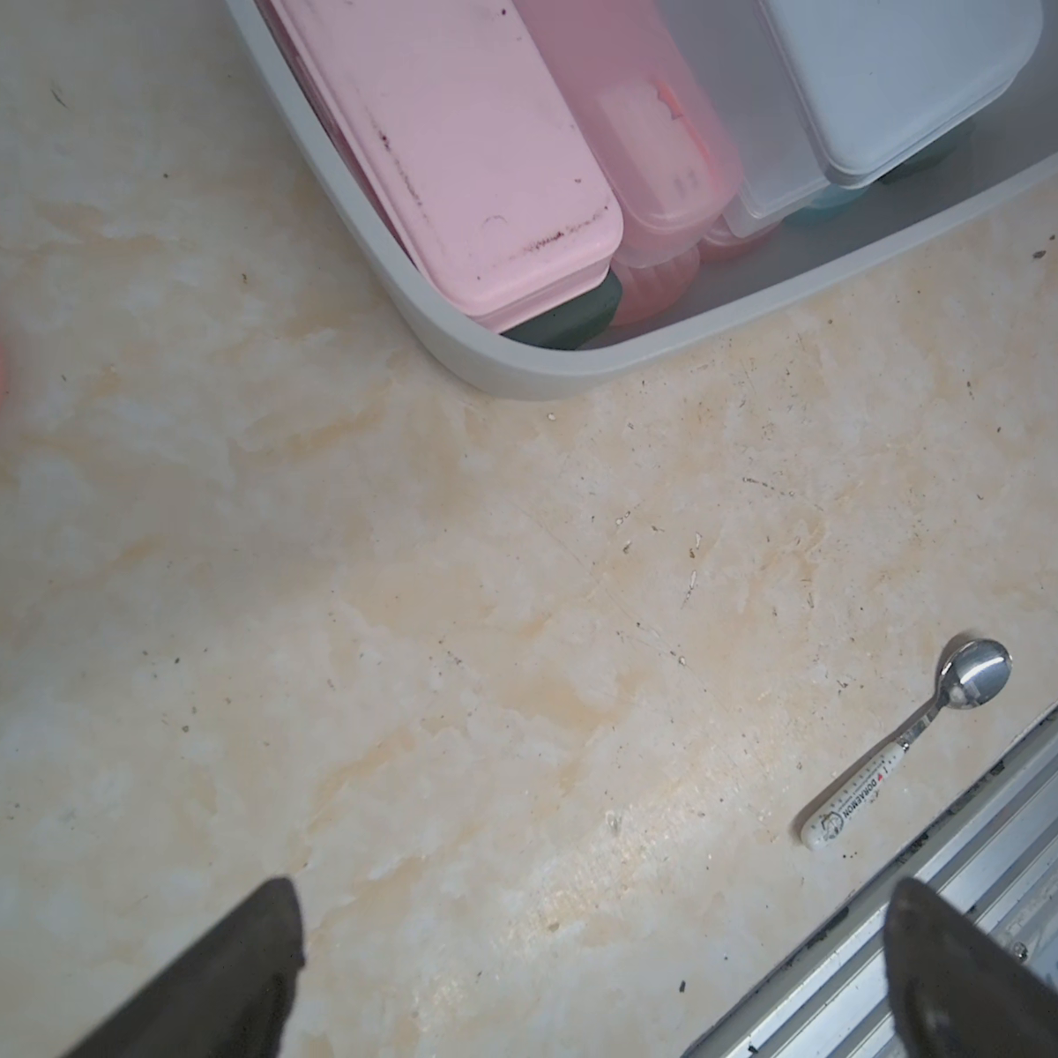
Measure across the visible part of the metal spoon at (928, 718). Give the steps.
True size ~ 17.4 cm
Edges: (804, 844), (1002, 645)
Size in the image = sqrt((1002 - 804)**2 + (844 - 645)**2) = 281 px
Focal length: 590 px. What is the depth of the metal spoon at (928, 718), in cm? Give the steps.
Distance = focal length * true size / size in the image = 590 * 17.4 / 281 = 36.5 cm
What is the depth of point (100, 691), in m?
0.25
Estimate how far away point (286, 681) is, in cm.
26.6
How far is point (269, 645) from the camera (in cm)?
26.6
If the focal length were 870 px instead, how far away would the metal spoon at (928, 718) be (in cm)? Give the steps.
Distance = focal length * true size / size in the image = 870 * 17.4 / 281 = 53.9 cm
